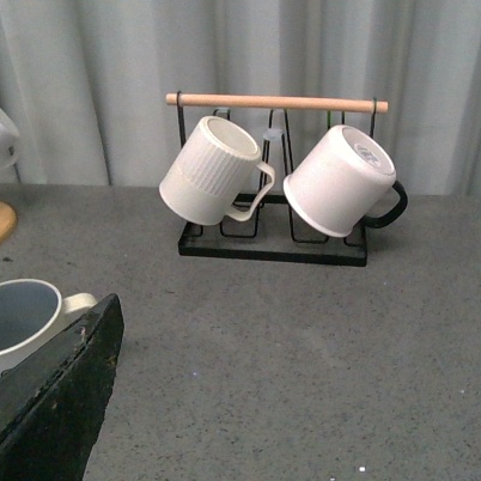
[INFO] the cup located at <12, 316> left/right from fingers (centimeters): left by 22.4
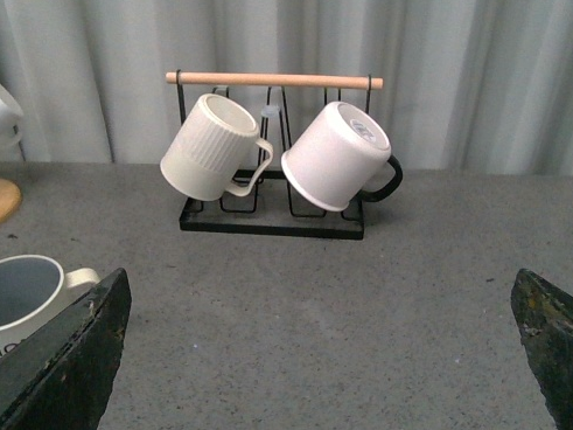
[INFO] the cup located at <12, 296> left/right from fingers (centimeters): left by 23.2
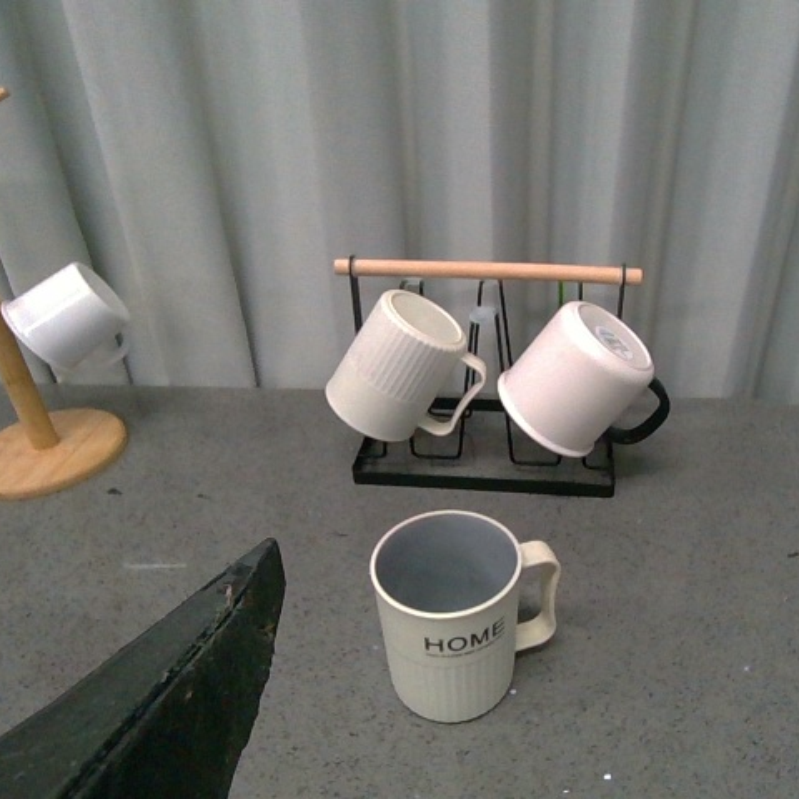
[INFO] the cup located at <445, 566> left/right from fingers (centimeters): left by 3.6
